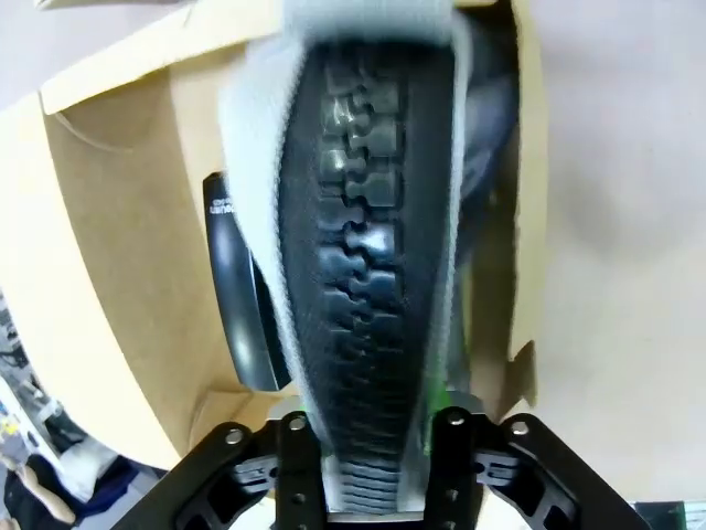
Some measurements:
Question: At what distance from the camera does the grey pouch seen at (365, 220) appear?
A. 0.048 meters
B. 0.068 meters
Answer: B.

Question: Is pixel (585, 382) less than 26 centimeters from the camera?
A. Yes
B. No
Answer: A.

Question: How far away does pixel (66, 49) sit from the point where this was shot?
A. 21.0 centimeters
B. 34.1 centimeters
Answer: A.

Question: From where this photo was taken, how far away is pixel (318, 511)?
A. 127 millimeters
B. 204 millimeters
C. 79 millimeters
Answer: C.

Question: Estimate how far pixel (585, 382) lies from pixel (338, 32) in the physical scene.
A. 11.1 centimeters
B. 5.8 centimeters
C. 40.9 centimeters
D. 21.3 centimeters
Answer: D.

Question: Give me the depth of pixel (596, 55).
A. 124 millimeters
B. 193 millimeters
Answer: A.

